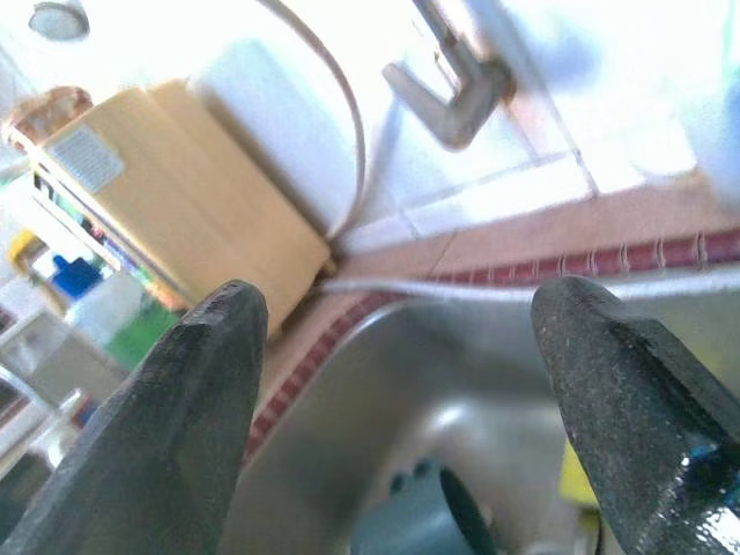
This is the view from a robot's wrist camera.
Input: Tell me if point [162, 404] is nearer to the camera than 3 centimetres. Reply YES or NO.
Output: NO
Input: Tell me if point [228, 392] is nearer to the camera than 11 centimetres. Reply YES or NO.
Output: YES
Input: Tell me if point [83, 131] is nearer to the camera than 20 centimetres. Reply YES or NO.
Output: NO
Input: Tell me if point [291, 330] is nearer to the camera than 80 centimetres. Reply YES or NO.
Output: YES
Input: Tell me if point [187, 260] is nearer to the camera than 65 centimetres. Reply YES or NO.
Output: YES
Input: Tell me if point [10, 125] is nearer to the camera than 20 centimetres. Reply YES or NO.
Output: NO
